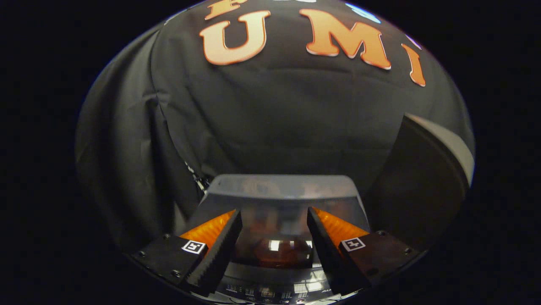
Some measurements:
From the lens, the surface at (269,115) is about 54.9 centimeters away.
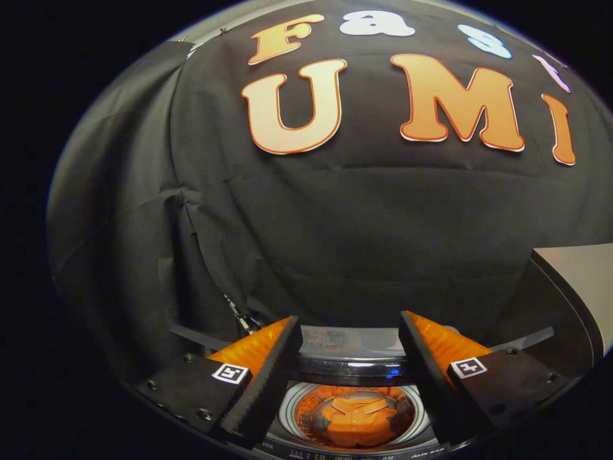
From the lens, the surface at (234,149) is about 59.5 centimeters away.
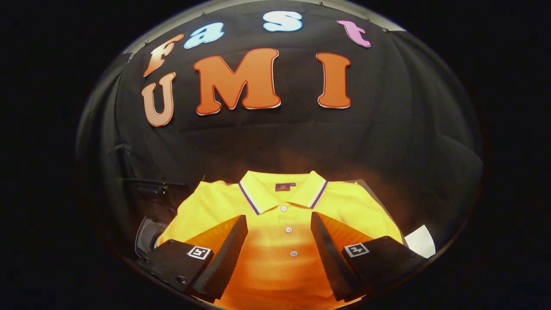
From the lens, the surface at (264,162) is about 65.6 centimeters away.
